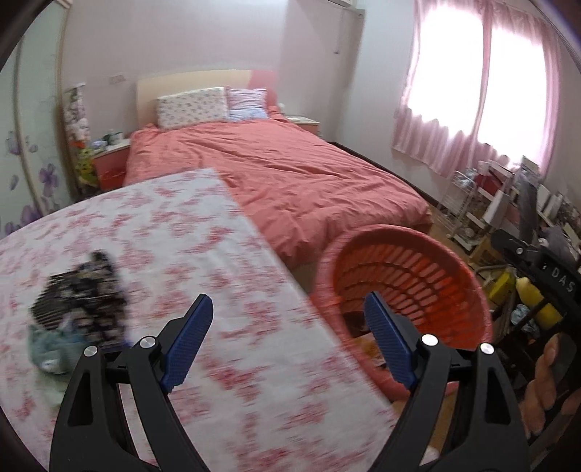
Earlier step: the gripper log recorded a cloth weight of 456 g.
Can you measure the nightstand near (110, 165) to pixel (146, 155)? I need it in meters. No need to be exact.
0.7 metres
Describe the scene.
A bedroom is seen past black gripper fingers, with a flower-patterned table surface in front holding some crumpled dark and grey cloths. A round red basket sits to the right of the table, and a bed with reddish bedding is behind. A bright curtained window and assorted clutter are on the right.
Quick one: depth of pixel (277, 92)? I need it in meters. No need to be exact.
2.2 metres
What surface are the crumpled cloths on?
They are on a pale surface with a pink floral pattern.
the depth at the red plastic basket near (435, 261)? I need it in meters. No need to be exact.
0.3 metres
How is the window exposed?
Very bright, overexposed
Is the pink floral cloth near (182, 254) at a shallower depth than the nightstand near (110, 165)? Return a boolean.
true
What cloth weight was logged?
456 g
